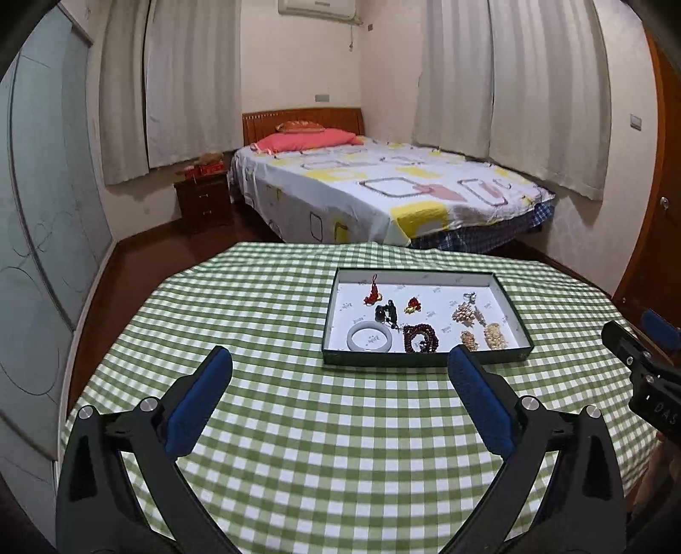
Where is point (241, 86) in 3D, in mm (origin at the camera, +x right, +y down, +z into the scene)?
(-923, -1746, 1844)

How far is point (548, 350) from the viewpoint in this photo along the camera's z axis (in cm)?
33.3

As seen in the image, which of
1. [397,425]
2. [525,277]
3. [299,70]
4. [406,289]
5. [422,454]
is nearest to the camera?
[422,454]

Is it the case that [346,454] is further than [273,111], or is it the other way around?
[273,111]

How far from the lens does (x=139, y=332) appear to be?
385 mm

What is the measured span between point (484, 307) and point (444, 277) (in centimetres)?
10.0

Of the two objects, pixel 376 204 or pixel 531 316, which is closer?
pixel 531 316

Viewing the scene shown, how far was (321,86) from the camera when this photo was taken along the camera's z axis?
2.238m

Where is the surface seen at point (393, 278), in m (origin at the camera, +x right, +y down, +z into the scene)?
(0.103, 0.007, 0.500)

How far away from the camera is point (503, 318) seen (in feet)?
1.333

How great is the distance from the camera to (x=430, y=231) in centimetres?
72.5

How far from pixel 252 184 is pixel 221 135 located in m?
0.769

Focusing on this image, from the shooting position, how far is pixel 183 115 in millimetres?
1612

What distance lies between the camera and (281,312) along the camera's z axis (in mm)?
445

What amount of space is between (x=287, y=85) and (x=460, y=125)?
1.685 metres

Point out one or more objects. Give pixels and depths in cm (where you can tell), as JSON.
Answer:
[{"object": "dark beads", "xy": [419, 339], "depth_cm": 38.4}, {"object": "white bangle", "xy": [369, 337]}]

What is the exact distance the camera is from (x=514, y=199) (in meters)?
1.053

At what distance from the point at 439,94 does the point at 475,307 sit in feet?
6.436
